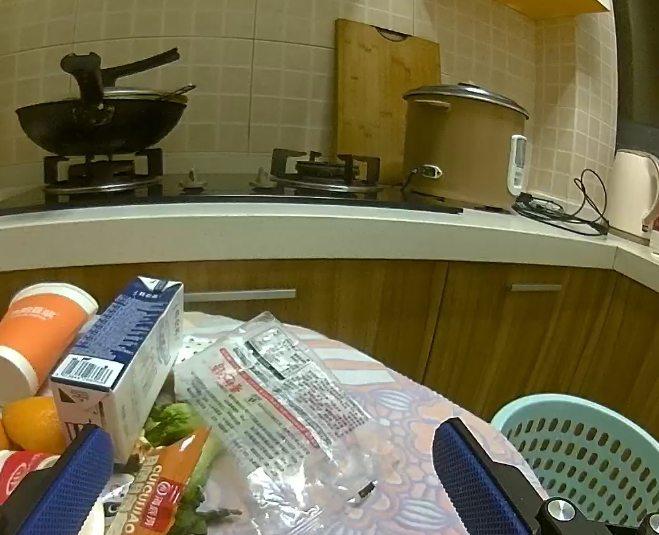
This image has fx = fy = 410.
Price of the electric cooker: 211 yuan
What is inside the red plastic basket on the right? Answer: The basket is light blue-green, not red.
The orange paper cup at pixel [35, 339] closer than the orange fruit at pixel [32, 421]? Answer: Nope.
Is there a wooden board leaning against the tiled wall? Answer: Yes, behind the stove.
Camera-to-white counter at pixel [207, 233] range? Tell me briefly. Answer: Around 0.416 meters.
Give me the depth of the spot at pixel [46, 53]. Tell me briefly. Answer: 0.705 meters or so.
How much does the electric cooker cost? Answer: The electric cooker costs 211 yuan.
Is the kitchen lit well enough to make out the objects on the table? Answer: Yes, the lighting is bright enough to see the objects clearly.
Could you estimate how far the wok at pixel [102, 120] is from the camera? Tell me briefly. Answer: Depth: 0.495 meters.
